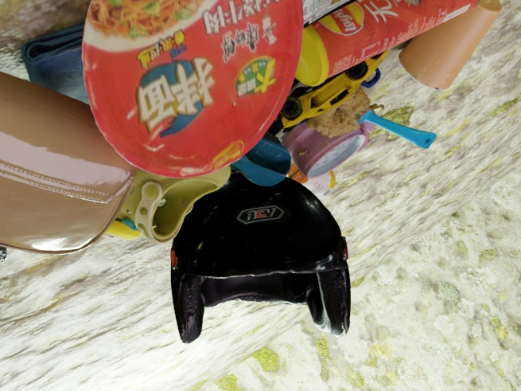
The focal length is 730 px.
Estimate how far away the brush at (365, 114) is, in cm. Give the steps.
Opposite edges: (306, 120), (436, 134)
True size parallel to the image plane: about 17.2 cm
Apparent size = sqrt((436 - 306)^2 + (134 - 120)^2) = 131 px
Distance = focal length * true size / apparent size = 730 * 17.2 / 131 = 95.8 cm
